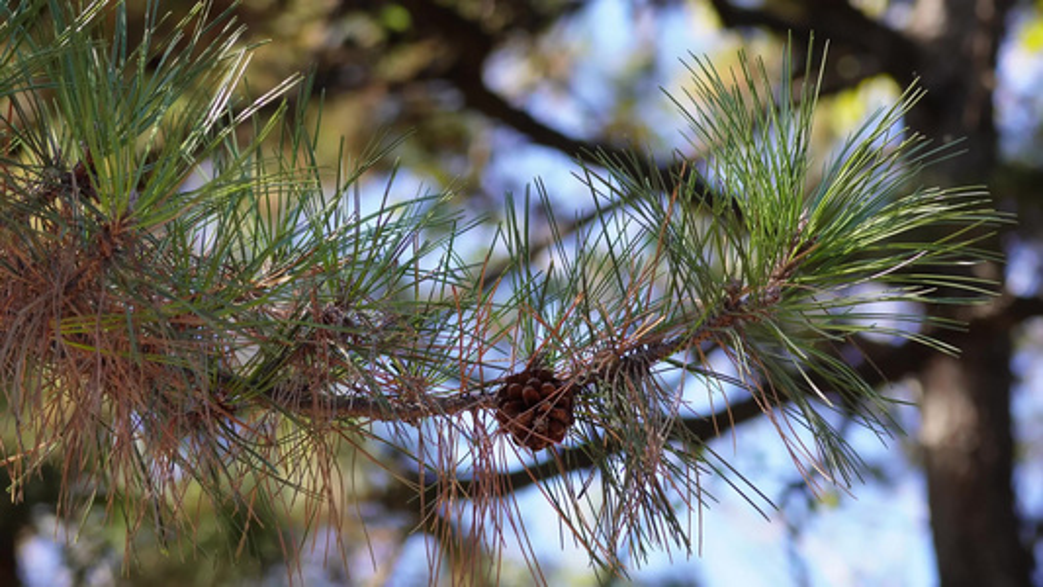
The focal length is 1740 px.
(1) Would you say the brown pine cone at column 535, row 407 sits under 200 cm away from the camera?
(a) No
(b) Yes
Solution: (b) Yes
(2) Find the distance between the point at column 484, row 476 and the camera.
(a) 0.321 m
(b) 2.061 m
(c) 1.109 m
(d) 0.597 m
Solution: (c) 1.109 m
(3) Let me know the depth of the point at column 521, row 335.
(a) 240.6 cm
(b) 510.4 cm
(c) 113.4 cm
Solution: (c) 113.4 cm
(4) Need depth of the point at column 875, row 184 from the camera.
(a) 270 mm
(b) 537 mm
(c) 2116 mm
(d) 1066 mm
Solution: (d) 1066 mm
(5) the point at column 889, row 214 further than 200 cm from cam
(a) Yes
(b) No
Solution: (b) No
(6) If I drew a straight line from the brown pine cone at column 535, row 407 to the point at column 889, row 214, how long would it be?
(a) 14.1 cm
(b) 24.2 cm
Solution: (b) 24.2 cm
